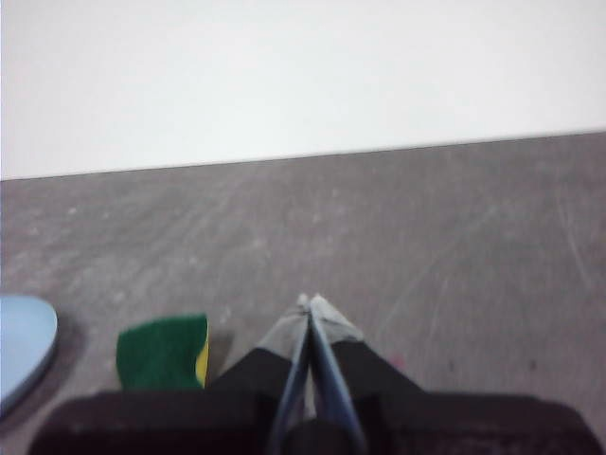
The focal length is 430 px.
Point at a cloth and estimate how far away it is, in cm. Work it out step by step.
Pixel: (163, 353)
Opposite edges: (115, 354), (209, 351)
Size in pixels = √((209 − 115)² + (354 − 351)²) = 94 px
Actual size ≈ 6.7 cm
Depth = focal length × actual size / size in pixels = 430 × 6.7 / 94 = 30.6 cm
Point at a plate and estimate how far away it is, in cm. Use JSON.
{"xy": [21, 353], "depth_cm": 37.0}
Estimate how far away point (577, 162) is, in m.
0.592
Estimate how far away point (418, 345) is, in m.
0.321
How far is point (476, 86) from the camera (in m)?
0.702
